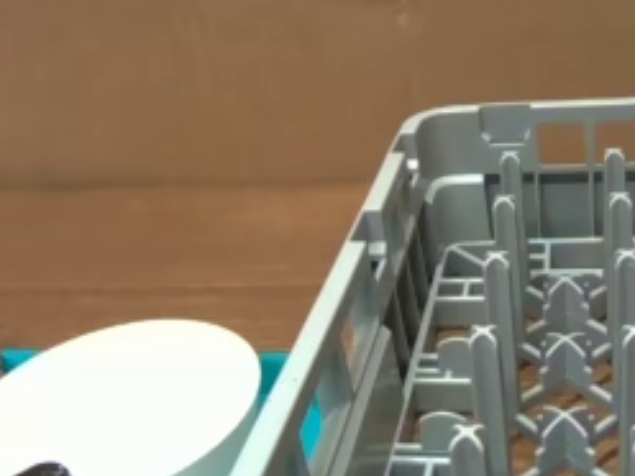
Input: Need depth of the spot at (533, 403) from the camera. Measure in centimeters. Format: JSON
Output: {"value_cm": 37.2}
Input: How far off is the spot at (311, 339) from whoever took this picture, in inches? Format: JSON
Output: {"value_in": 11.3}
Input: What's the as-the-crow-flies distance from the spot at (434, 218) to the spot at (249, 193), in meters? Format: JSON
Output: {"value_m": 0.224}
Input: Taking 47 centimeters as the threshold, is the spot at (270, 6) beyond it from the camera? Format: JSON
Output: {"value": true}
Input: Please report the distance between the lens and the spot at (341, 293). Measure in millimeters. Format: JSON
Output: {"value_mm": 309}
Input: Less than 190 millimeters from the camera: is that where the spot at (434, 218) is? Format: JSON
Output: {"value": false}
